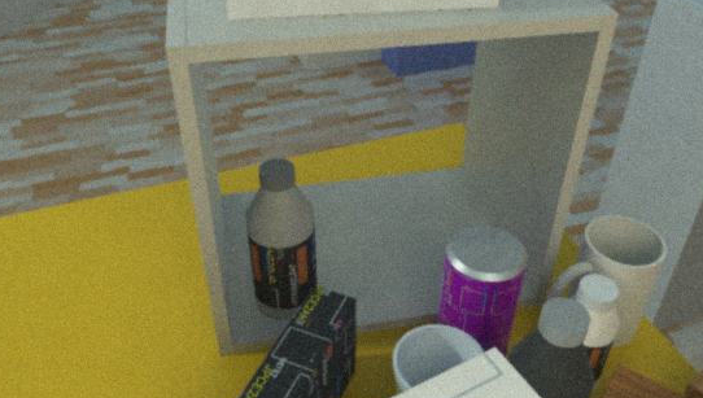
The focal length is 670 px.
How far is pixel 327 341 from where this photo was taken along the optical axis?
506mm

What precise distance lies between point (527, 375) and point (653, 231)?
0.781 ft

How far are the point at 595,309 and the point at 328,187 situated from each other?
35.9 cm

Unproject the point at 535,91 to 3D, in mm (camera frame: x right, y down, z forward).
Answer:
(165, -97, 596)

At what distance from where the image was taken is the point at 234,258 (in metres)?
0.695

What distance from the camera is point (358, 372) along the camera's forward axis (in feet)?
1.963

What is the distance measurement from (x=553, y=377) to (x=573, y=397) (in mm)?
20

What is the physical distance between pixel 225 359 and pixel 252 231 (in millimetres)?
125

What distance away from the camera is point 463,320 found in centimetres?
55.7

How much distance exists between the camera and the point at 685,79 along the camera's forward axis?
146.3 centimetres

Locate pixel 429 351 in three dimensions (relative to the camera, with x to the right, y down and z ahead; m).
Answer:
(0.064, 0.125, 0.553)

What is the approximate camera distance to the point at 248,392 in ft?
1.548

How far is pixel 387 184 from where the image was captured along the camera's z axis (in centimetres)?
79.4

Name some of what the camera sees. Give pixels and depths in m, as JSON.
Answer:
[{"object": "mug", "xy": [631, 280], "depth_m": 0.566}, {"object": "bottle", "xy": [280, 241], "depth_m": 0.569}, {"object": "can", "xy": [483, 284], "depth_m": 0.525}]

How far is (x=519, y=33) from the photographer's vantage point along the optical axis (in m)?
0.468
